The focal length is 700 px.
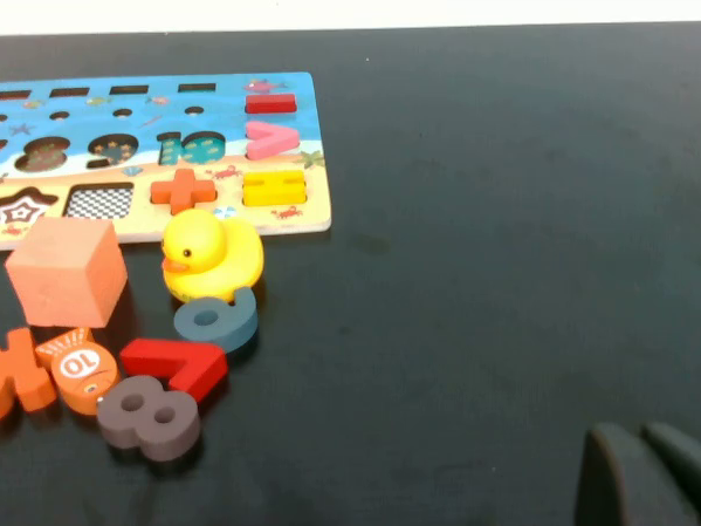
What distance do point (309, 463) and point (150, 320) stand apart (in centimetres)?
9.9

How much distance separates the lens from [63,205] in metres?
0.350

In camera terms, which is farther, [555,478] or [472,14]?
[472,14]

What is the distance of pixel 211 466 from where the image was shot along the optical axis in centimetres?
24.3

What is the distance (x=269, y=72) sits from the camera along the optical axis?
1.565ft

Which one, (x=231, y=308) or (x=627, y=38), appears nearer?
(x=231, y=308)

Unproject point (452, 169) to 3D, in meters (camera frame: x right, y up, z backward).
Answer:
(0.056, 0.052, -0.391)

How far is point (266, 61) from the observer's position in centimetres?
48.8

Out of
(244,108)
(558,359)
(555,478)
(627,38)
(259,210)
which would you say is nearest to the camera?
(555,478)

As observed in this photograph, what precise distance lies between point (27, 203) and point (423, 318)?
20.5cm

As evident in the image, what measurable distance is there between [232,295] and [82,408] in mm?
73

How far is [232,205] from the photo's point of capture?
351 mm

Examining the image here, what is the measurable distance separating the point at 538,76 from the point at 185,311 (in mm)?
311

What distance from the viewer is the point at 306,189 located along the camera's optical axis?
0.364 metres

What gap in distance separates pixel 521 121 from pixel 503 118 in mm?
11

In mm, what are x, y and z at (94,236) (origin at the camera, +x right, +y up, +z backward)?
(-104, 11, -287)

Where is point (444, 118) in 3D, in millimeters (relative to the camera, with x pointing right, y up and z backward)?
(57, 88, -435)

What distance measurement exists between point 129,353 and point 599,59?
39.3cm

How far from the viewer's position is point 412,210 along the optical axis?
0.360 meters

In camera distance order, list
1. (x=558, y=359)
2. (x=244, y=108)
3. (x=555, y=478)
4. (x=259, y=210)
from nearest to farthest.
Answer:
1. (x=555, y=478)
2. (x=558, y=359)
3. (x=259, y=210)
4. (x=244, y=108)

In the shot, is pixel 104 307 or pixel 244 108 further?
pixel 244 108

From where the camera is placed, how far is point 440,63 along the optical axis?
1.620 feet

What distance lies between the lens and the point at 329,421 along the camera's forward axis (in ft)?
0.845
